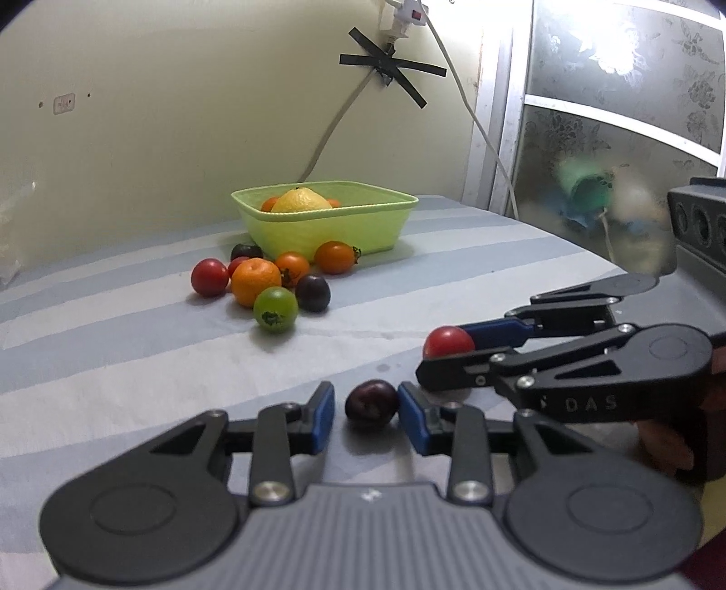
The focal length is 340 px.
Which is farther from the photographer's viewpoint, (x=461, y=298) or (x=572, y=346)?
(x=461, y=298)

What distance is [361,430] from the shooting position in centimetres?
16.1

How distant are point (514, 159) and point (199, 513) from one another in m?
0.788

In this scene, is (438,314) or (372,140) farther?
(372,140)

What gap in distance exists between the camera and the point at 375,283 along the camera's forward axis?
0.292 metres

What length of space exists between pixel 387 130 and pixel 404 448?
0.562 meters

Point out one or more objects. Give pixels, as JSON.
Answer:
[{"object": "grey cable", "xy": [331, 132]}, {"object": "frosted patterned window", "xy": [625, 91]}, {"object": "white power strip", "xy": [405, 11]}]

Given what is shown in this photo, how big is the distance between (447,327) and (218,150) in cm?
42.2

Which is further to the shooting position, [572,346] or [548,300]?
[548,300]

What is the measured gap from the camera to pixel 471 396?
7.29 inches

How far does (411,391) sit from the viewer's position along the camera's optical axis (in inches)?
5.56

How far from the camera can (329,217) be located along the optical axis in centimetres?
28.2

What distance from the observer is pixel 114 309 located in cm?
22.7

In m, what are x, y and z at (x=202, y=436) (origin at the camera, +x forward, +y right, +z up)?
(0.080, -0.046, -0.034)

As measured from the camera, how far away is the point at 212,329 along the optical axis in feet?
0.718

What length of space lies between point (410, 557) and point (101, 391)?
0.669 feet

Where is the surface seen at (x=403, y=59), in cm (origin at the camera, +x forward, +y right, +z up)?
(48.5, 5.8, 45.9)

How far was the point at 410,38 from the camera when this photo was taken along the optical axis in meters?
0.465
